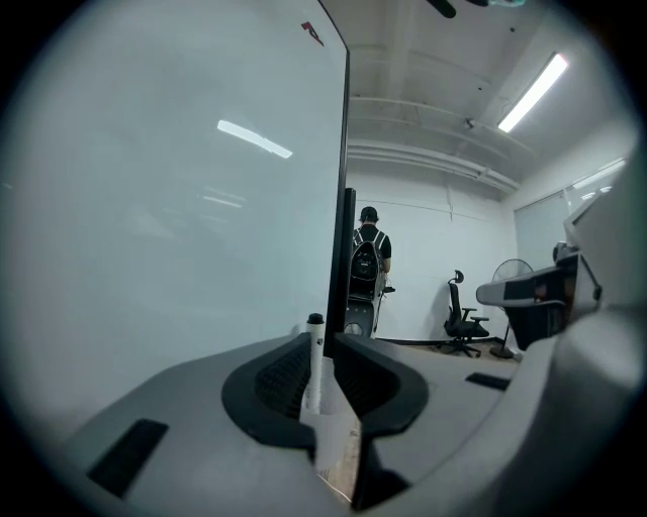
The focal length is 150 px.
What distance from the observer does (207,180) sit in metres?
0.063

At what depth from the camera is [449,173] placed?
7.282 feet

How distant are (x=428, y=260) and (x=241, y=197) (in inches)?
103.66

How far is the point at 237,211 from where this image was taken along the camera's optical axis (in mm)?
80

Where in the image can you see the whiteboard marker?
(315, 369)

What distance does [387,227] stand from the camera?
2271 mm

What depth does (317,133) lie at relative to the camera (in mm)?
146

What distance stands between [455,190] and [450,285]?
70.01 inches

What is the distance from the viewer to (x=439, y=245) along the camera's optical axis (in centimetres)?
211.5

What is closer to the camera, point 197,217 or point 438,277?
point 197,217

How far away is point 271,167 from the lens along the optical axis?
0.322 ft

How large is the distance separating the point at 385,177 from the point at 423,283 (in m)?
1.871

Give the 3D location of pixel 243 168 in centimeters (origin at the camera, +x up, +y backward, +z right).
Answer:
(5.5, -7.9, -5.0)

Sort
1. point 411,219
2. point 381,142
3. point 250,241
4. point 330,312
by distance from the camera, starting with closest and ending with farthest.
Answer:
point 250,241
point 330,312
point 381,142
point 411,219

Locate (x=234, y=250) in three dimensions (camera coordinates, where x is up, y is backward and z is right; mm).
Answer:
(4, -82, -53)

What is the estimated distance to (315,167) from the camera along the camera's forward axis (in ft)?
0.488

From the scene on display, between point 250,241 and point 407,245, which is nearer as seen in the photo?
point 250,241

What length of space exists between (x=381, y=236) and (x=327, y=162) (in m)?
1.257
